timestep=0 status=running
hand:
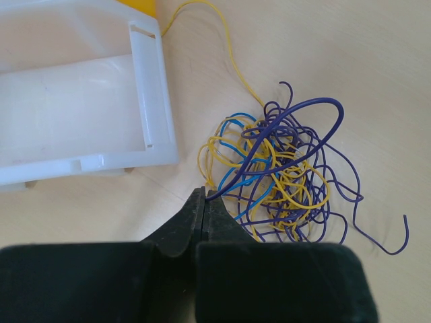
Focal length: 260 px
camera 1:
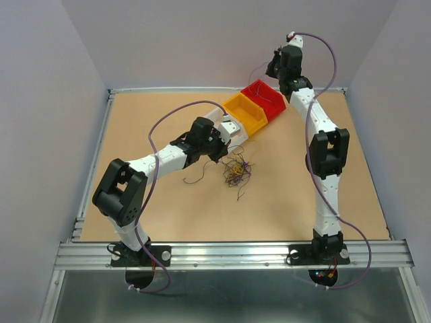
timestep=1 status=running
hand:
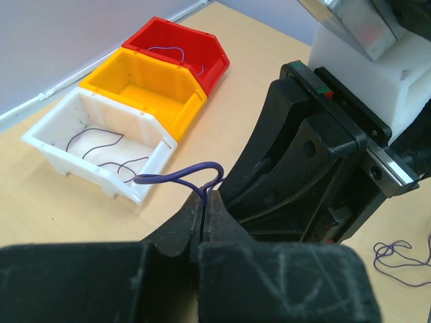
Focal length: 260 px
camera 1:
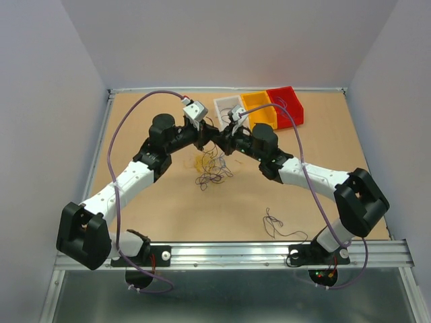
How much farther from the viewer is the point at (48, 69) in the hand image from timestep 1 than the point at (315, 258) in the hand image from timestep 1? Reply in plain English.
0.466 meters.

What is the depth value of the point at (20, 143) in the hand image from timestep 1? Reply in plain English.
It's roughly 0.444 meters from the lens.

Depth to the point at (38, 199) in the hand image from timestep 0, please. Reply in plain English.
It's roughly 0.236 meters from the lens.

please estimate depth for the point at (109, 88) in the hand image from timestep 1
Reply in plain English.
I'd estimate 0.482 meters.

